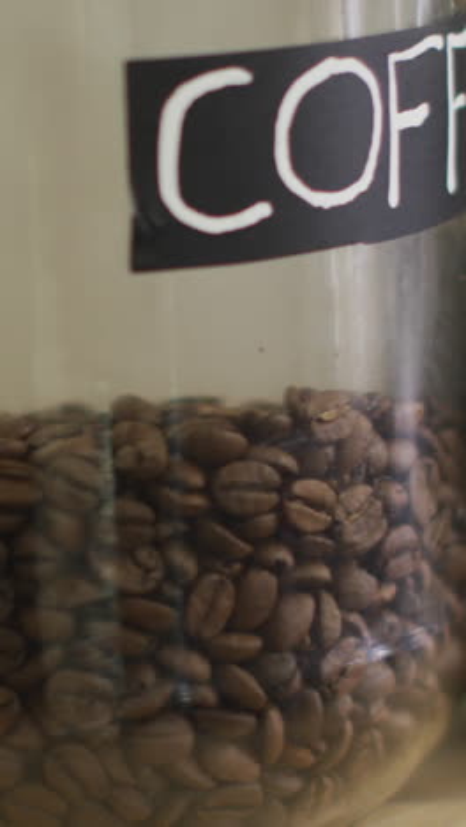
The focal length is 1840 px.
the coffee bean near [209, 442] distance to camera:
27.4 cm
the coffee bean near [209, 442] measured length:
1.1 cm
